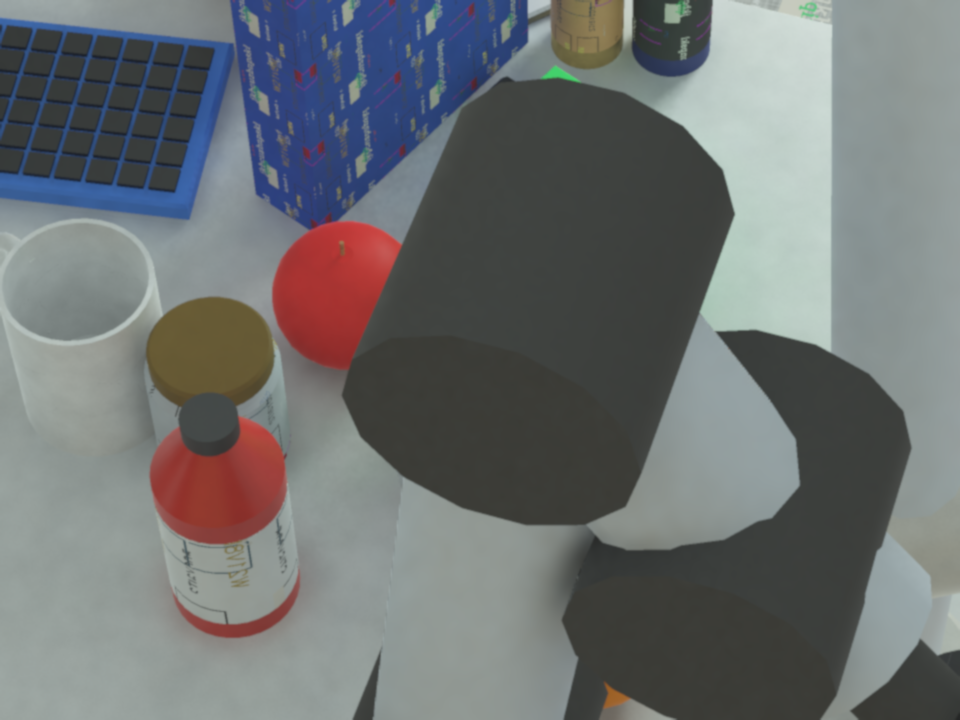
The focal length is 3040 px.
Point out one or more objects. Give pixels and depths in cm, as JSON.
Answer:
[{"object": "bottle", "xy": [225, 520], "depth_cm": 153.3}]

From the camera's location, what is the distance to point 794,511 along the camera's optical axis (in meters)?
1.15

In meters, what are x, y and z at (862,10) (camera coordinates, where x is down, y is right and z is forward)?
(-0.141, 0.155, 1.228)

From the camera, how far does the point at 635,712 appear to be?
159.3cm

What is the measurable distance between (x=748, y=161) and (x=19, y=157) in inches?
17.01

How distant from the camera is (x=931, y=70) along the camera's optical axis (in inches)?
48.69

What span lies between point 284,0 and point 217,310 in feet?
0.56

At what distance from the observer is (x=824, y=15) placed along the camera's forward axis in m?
2.94

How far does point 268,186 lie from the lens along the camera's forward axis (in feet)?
5.84

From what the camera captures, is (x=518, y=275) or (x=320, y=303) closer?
(x=518, y=275)

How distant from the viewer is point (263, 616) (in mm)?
1615

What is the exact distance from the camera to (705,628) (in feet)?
3.76

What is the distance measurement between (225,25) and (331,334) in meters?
0.29

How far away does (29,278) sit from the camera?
1670 millimetres

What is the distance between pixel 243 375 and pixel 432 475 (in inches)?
20.82

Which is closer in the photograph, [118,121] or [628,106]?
[628,106]

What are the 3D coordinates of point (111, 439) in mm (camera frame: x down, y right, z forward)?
(44, -204, 1682)

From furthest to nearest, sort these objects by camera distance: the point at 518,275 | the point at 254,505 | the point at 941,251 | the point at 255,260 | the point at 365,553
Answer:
the point at 255,260 → the point at 365,553 → the point at 254,505 → the point at 941,251 → the point at 518,275
